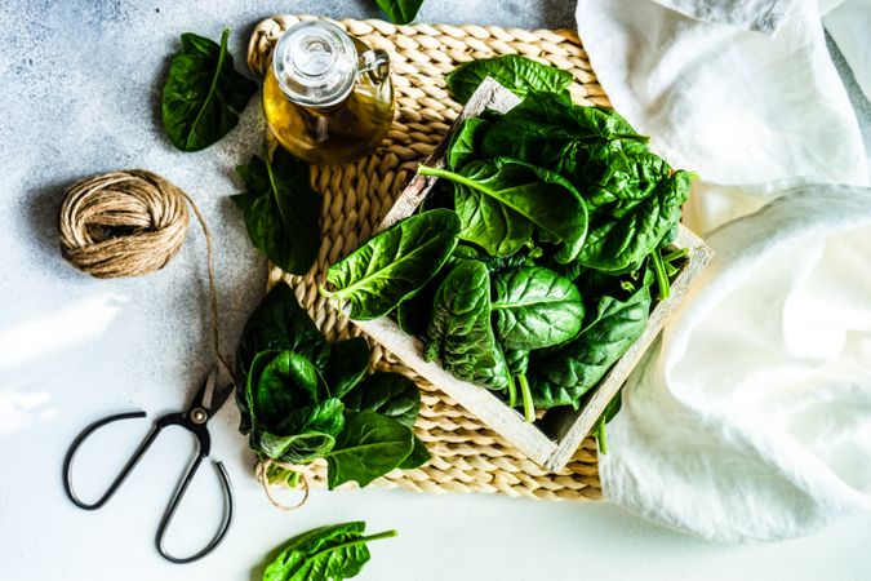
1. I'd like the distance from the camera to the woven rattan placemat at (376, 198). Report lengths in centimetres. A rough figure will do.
approximately 109 cm
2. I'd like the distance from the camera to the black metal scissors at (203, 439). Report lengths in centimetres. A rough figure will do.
approximately 111 cm
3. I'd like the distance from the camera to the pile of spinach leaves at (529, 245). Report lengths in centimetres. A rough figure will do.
approximately 95 cm
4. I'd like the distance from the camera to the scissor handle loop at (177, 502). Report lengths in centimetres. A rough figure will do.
approximately 112 cm
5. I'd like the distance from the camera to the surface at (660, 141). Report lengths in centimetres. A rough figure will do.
approximately 109 cm
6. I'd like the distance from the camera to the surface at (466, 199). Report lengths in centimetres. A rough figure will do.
approximately 94 cm
